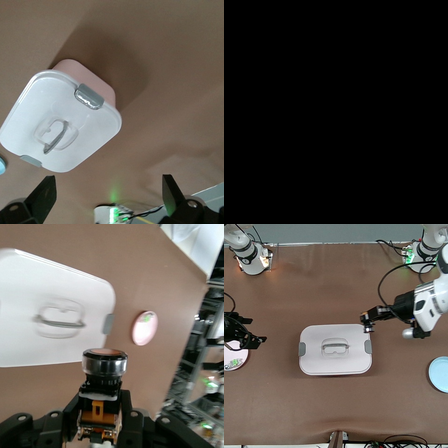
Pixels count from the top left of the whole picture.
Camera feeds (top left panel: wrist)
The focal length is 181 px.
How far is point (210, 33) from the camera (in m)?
0.446
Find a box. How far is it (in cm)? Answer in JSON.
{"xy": [31, 121], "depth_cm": 45.1}
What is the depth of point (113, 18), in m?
0.436
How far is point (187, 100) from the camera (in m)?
0.574
